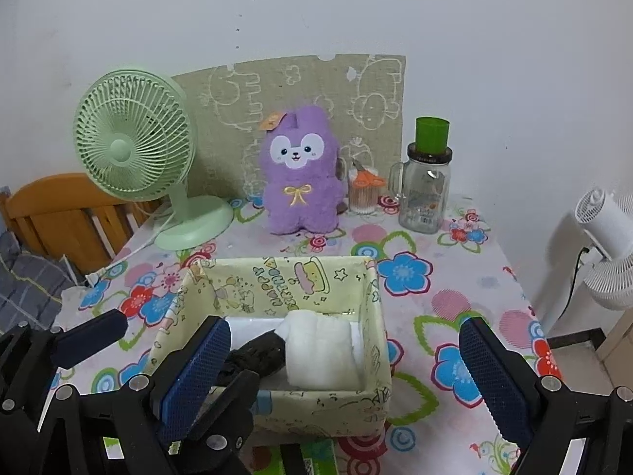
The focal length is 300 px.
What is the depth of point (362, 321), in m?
0.292
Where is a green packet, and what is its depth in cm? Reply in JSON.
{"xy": [305, 468], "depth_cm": 19.0}
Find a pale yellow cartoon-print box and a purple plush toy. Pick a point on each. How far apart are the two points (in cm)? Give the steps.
Pale yellow cartoon-print box: at (317, 408), depth ≈ 18.1 cm
Purple plush toy: at (299, 172), depth ≈ 46.7 cm
Gap in the image plane ≈ 22.6 cm
Depth gap = 46.7 − 18.1 = 28.6 cm
Distance = √(gap in the image plane² + depth gap²) = √(22.6² + 28.6²) = 36.5 cm
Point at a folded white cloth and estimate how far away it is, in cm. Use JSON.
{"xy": [319, 354], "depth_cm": 26.7}
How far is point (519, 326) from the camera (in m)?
0.326
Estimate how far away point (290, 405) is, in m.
0.179
